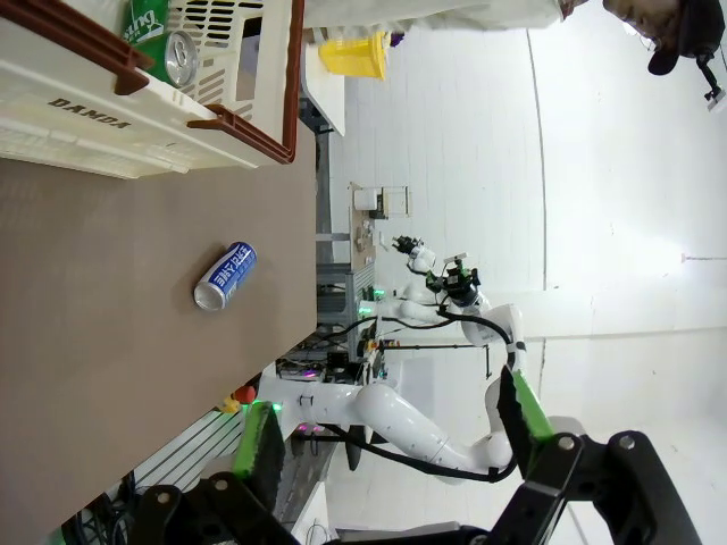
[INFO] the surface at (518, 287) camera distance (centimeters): 414.0
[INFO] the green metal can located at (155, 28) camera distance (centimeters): 34.5
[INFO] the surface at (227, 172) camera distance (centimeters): 65.7
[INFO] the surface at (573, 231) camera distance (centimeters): 398.4
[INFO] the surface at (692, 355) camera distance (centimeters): 370.6
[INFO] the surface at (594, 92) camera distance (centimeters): 379.8
